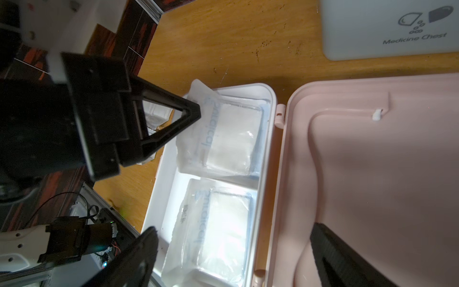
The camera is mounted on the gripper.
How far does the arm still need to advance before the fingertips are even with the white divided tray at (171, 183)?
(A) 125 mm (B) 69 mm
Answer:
A
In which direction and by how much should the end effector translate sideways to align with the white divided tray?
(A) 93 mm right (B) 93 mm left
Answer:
B
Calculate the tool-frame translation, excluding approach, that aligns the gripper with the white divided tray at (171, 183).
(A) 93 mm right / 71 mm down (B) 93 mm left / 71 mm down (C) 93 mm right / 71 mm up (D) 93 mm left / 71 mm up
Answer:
B
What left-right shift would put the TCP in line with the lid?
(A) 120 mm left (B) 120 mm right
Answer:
B
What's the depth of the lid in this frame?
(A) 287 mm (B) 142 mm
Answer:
B
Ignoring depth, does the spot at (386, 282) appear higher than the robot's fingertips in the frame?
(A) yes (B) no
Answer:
B
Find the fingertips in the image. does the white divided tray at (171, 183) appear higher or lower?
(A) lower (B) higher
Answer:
B
